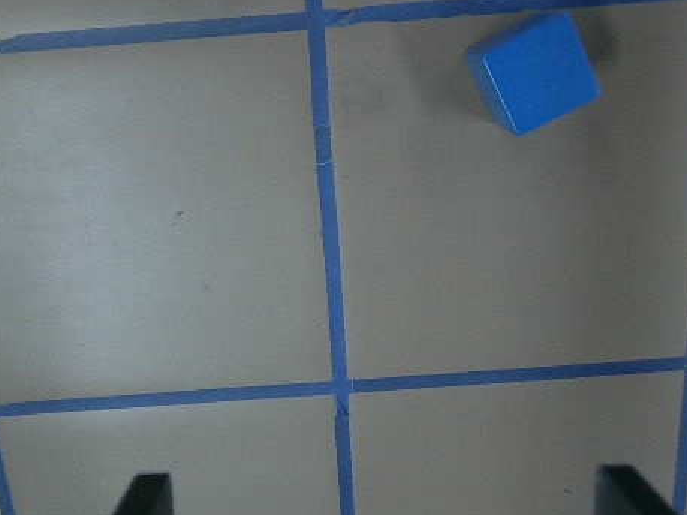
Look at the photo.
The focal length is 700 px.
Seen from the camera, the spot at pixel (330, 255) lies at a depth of 45 centimeters.
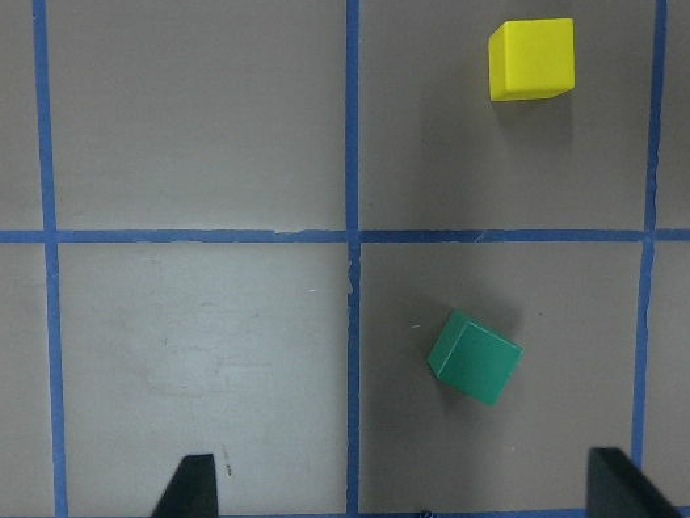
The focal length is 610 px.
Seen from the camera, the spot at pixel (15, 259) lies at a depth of 48 centimeters.
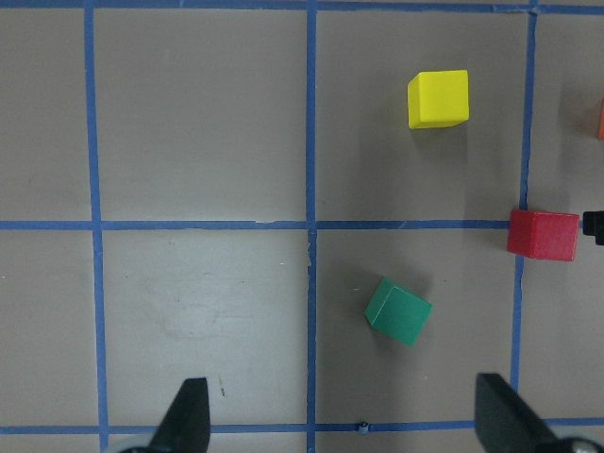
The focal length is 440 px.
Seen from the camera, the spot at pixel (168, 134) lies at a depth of 48 centimeters.
